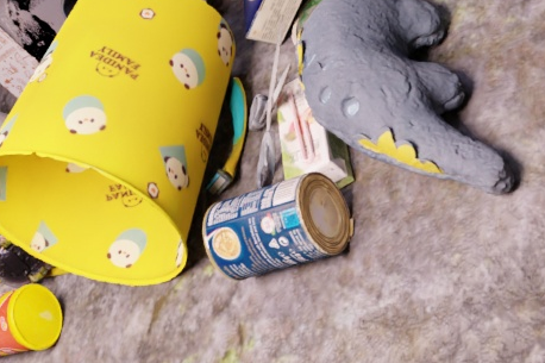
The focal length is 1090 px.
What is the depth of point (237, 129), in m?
1.114
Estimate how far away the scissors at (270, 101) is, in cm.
103.9
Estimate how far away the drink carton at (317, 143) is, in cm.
102.0
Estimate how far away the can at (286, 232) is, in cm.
96.4
